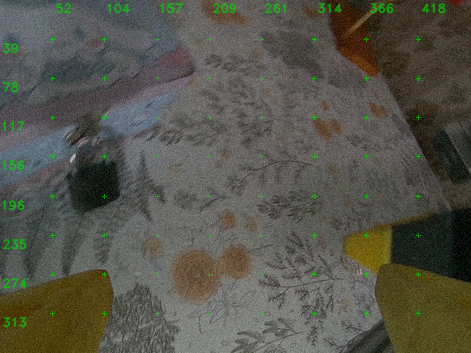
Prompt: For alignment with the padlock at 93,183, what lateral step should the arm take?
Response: 96mm left

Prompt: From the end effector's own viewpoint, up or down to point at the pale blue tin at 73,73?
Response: Up

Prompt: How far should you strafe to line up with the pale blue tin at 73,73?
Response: 90mm left

